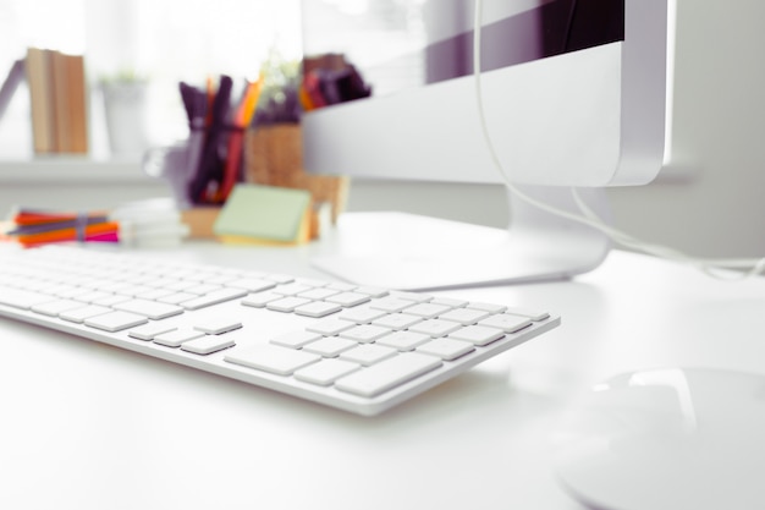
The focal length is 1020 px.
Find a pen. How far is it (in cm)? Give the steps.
Position in the image: (212, 146)
Endpoints: (198, 202), (227, 76)
Span in the image = √((227 - 198)² + (202 - 76)²) = 129 px
Real span ≈ 11.4 cm
Depth = focal length · real span / span in the image = 1020 · 11.4 / 129 = 90.1 cm
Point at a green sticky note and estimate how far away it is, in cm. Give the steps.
Position in the image: (264, 213)
Endpoints: (218, 217), (307, 210)
Span in the image = √((307 - 218)² + (217 - 210)²) = 89 px
Real span ≈ 7.4 cm
Depth = focal length · real span / span in the image = 1020 · 7.4 / 89 = 84.8 cm
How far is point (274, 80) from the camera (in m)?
0.950
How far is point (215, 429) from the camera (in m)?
0.471
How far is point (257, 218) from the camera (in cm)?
84.9
